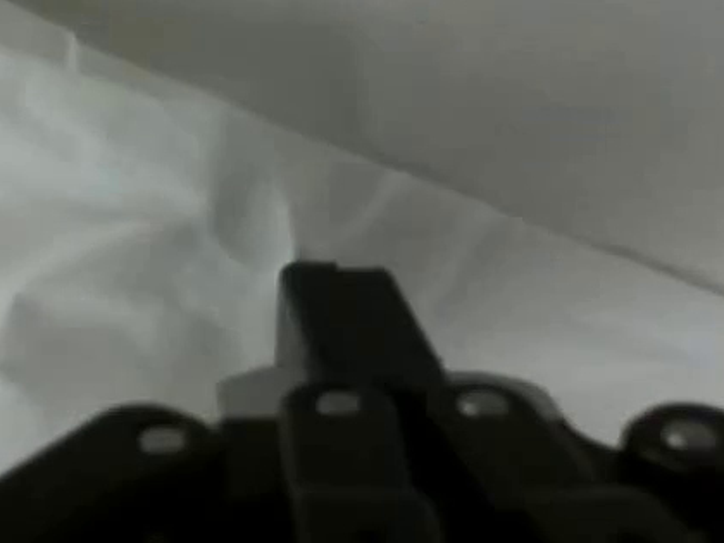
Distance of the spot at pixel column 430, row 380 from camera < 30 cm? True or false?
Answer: True
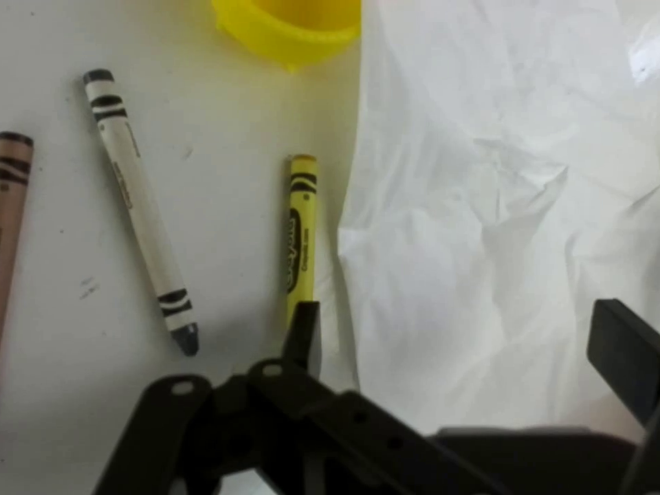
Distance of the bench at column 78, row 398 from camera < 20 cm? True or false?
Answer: True
